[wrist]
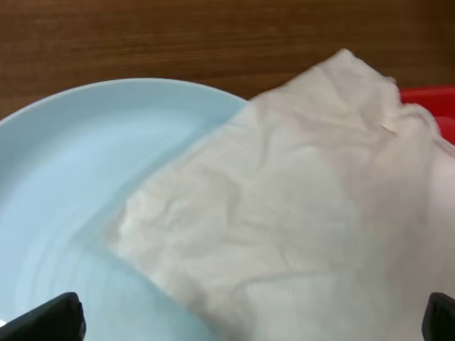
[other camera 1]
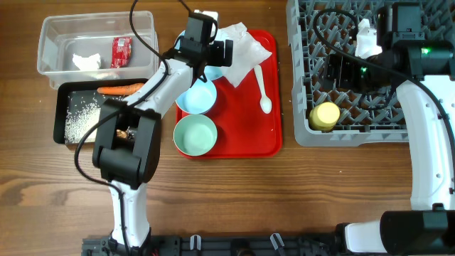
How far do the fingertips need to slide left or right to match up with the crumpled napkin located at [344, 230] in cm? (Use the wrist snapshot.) 4.0 centimeters right
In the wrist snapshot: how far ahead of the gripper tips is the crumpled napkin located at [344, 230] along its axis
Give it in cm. 6.2 centimeters
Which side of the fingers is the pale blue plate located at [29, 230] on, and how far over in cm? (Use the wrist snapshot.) 9.7 centimeters left
